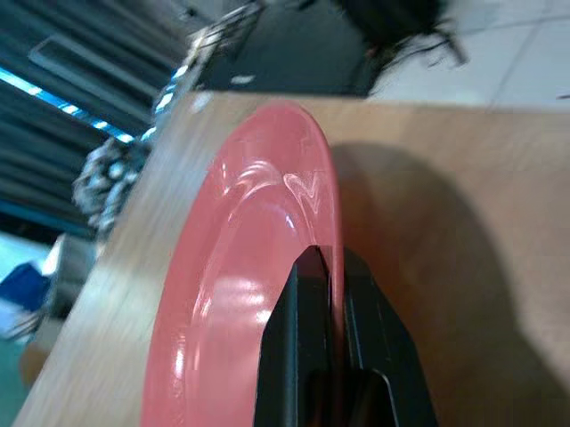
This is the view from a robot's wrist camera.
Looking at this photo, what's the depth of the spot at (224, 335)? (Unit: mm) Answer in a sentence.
The estimated depth of the spot at (224, 335) from the camera is 189 millimetres.
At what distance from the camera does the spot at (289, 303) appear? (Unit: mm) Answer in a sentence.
Seen from the camera, the spot at (289, 303) lies at a depth of 76 millimetres.
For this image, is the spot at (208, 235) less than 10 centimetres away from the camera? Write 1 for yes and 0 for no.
0
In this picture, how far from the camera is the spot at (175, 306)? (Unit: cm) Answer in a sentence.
The depth of the spot at (175, 306) is 22.9 centimetres.
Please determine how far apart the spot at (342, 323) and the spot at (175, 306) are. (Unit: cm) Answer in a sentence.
The 3D distance between the spot at (342, 323) and the spot at (175, 306) comes to 18.0 centimetres.
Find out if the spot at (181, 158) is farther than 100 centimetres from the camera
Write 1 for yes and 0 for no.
0
